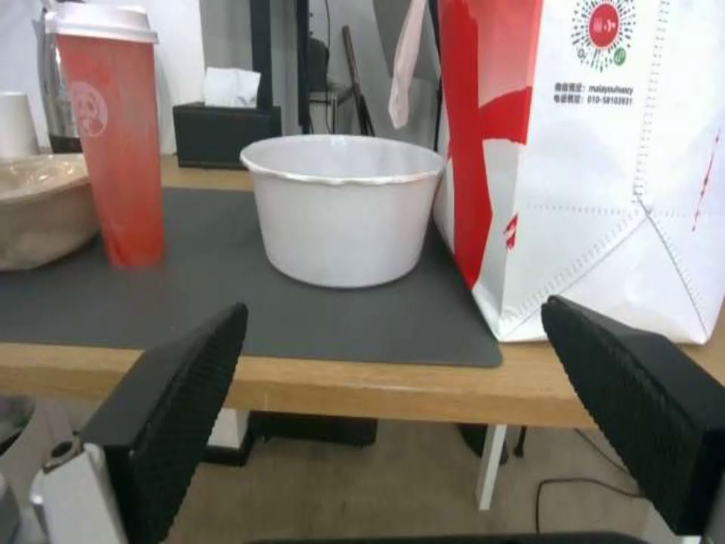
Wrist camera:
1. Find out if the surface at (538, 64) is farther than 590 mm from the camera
No.
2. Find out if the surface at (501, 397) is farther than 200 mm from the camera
Yes.
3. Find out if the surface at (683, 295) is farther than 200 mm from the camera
Yes.
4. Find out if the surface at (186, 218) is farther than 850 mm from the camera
No.
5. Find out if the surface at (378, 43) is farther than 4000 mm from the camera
No.
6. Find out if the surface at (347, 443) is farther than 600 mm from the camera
Yes.
